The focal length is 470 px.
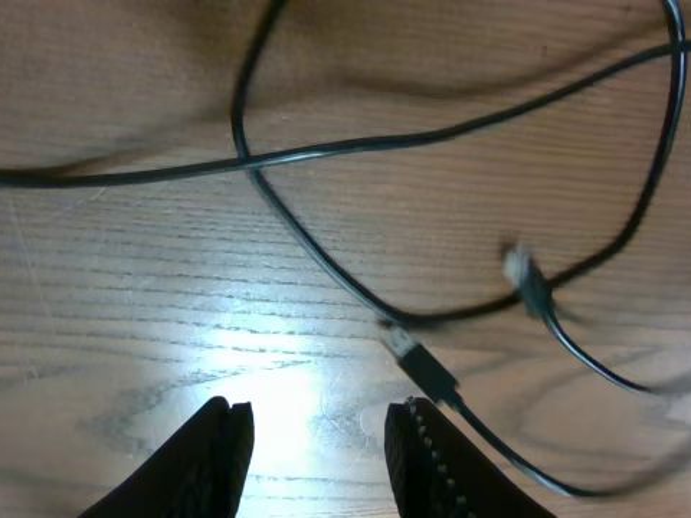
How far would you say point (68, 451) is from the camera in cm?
21.0

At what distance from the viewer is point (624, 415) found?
28.2 cm

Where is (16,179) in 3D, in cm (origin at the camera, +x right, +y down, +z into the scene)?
(-12.3, -3.0, 16.7)

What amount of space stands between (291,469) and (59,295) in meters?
0.14

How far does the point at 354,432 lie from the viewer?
0.24 metres

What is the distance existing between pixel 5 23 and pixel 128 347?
0.13 metres

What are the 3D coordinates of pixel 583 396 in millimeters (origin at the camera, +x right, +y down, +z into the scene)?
(134, 77, 269)

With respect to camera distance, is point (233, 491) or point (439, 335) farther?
point (439, 335)

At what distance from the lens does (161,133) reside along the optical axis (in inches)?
6.81

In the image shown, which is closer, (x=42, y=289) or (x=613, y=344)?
(x=42, y=289)

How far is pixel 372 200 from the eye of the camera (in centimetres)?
20.1

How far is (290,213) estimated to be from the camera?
0.20m

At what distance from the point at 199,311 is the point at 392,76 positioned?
0.13 m

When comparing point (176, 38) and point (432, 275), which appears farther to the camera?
point (432, 275)

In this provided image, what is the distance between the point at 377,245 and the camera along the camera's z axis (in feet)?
0.69

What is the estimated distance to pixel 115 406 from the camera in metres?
0.21

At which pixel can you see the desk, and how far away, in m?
(74, 331), 0.192 m

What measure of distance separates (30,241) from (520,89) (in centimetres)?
20.7
